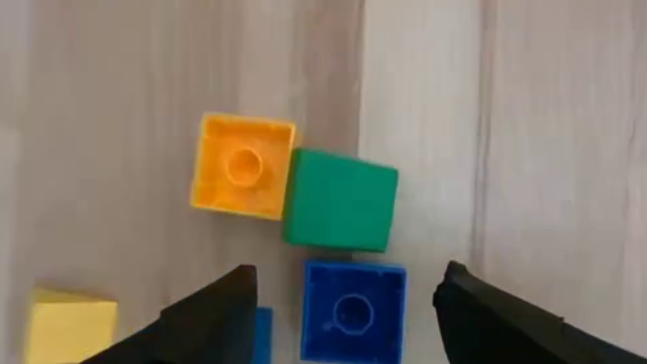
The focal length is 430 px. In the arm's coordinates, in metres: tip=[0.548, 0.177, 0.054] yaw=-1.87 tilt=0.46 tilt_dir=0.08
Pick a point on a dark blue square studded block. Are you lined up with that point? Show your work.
Dark blue square studded block: at (352, 314)
Spot straight below the gripper: (359, 271)
Error right in the image ≈ -0.002 m
Error up in the image ≈ -0.013 m
Image right, in the arm's axes = (cos(yaw), sin(yaw)) = (cos(-1.87), sin(-1.87)) = (-0.295, -0.956)
Image up, in the arm's axes = (-sin(yaw), cos(yaw)) = (0.956, -0.295)
Move = error right × image right + error up × image up = -0.002 × (-0.295, -0.956) + (-0.013) × (0.956, -0.295) = (-0.012, 0.006) m
New position = tip + move = (0.548, 0.177) + (-0.012, 0.006) = (0.536, 0.183) m
Length of the move = √((-0.012)² + 0.006²) = 0.013 m
Lined up (within 0.02 m)? 0.013 < 0.02, so yes
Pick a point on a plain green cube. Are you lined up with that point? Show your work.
Plain green cube: at (342, 199)
Spot straight below the gripper: (359, 271)
Error right in the image ≈ -0.005 m
Error up in the image ≈ 0.023 m
Image right, in the arm's axes = (cos(yaw), sin(yaw)) = (cos(-1.87), sin(-1.87)) = (-0.295, -0.956)
Image up, in the arm's axes = (-sin(yaw), cos(yaw)) = (0.956, -0.295)
Move = error right × image right + error up × image up = -0.005 × (-0.295, -0.956) + 0.023 × (0.956, -0.295) = (0.023, -0.002) m
New position = tip + move = (0.548, 0.177) + (0.023, -0.002) = (0.571, 0.175) m
Length of the move = √(0.023² + (-0.002)²) = 0.023 m
Lined up (within 0.02 m)? 0.023 ≥ 0.02, so no
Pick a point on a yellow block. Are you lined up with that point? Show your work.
Yellow block: at (72, 327)
Spot straight below the gripper: (359, 271)
Error right in the image ≈ -0.105 m
Error up in the image ≈ -0.022 m
Image right, in the arm's axes = (cos(yaw), sin(yaw)) = (cos(-1.87), sin(-1.87)) = (-0.295, -0.956)
Image up, in the arm's axes = (-sin(yaw), cos(yaw)) = (0.956, -0.295)
Move = error right × image right + error up × image up = -0.105 × (-0.295, -0.956) + (-0.022) × (0.956, -0.295) = (0.010, 0.107) m
New position = tip + move = (0.548, 0.177) + (0.010, 0.107) = (0.558, 0.284) m
Length of the move = √(0.010² + 0.107²) = 0.107 m
Lined up (within 0.02 m)? 0.107 ≥ 0.02, so no
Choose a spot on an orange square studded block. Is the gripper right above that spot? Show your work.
Orange square studded block: at (244, 166)
Spot straight below the gripper: (359, 271)
Error right in the image ≈ -0.037 m
Error up in the image ≈ 0.035 m
Image right, in the arm's axes = (cos(yaw), sin(yaw)) = (cos(-1.87), sin(-1.87)) = (-0.295, -0.956)
Image up, in the arm's axes = (-sin(yaw), cos(yaw)) = (0.956, -0.295)
Move = error right × image right + error up × image up = -0.037 × (-0.295, -0.956) + 0.035 × (0.956, -0.295) = (0.044, 0.025) m
New position = tip + move = (0.548, 0.177) + (0.044, 0.025) = (0.592, 0.202) m
Length of the move = √(0.044² + 0.025²) = 0.051 m
Lined up (within 0.02 m)? 0.051 ≥ 0.02, so no
